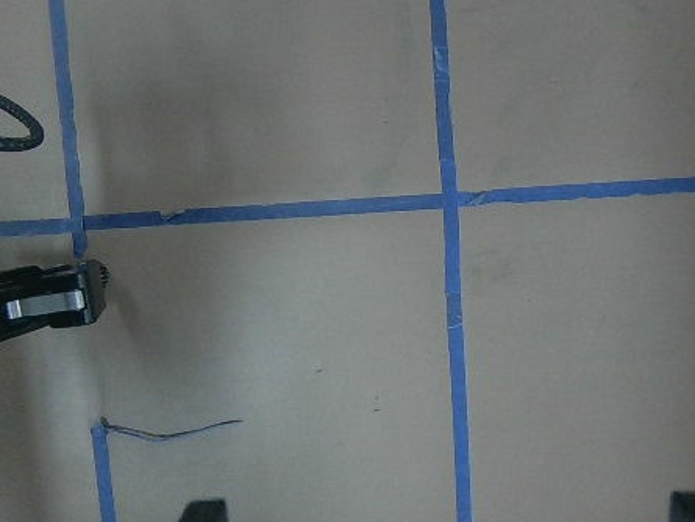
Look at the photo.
From the camera, how far is pixel (595, 42)? Say it as you would aloud.
=> eighteen inches
Pixel (200, 314): more than 50 inches from the lens or not? (Y/N)
=> N
Quick one: depth of pixel (366, 346)? Say it as you would aloud.
=> nineteen inches
If I'm looking through this camera, how far away is pixel (336, 385)? Say it as you would aloud.
=> nineteen inches
